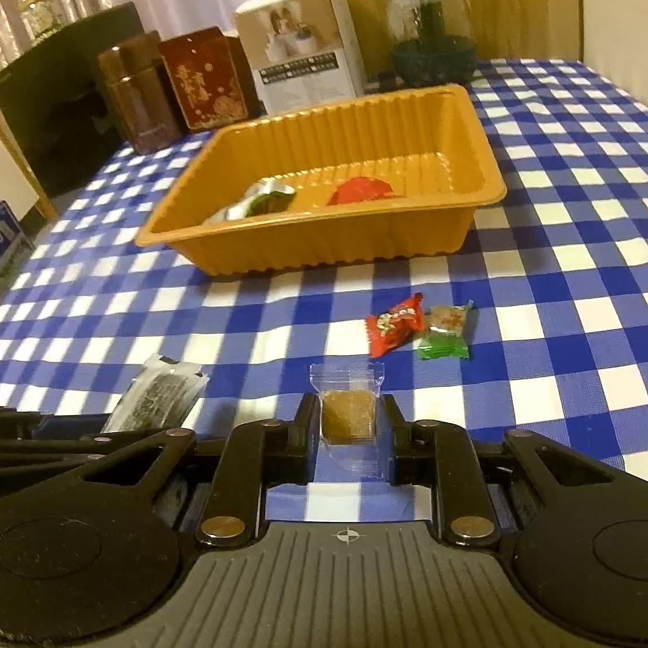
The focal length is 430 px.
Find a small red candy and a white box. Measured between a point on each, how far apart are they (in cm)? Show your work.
Small red candy: at (397, 324), depth ≈ 25.5 cm
White box: at (300, 46), depth ≈ 48.4 cm
Difference across the image ≈ 36.2 cm
Depth difference = 48.4 - 25.5 = 22.9 cm
Distance = sqrt(difference across the image^2 + depth difference^2) = sqrt(36.2^2 + 22.9^2) = 42.8 cm
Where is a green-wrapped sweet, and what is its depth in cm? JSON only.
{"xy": [445, 333], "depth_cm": 24.2}
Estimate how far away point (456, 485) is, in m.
0.068
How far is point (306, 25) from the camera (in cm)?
46.1
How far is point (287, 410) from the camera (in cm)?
24.4
